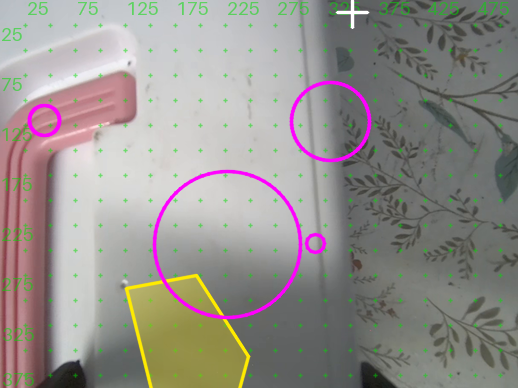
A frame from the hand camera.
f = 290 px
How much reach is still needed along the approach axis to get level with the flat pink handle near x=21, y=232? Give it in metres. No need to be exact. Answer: 0.02 meters
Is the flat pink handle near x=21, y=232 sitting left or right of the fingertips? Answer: Left
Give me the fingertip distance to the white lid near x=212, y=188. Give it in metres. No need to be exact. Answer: 0.06 meters
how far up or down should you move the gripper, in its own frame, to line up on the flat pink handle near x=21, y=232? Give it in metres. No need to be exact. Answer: Up by 0.04 meters
